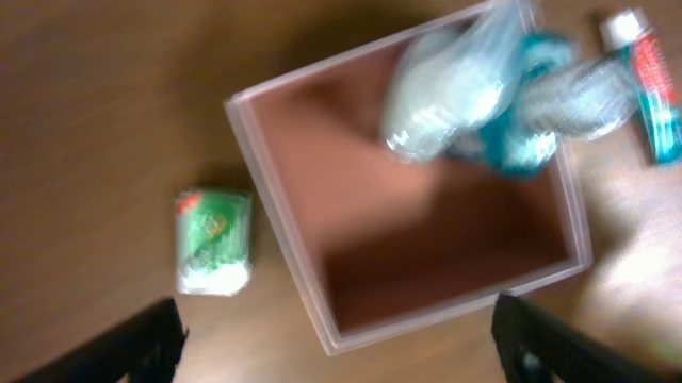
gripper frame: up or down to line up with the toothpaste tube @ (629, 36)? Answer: up
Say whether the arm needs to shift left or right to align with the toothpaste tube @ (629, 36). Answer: right
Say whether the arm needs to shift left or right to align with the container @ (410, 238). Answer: right
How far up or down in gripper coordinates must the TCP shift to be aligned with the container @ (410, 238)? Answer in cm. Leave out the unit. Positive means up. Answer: -11.3
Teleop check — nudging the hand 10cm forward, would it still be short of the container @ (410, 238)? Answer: Yes
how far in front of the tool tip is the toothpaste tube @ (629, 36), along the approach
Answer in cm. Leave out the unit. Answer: 23.9
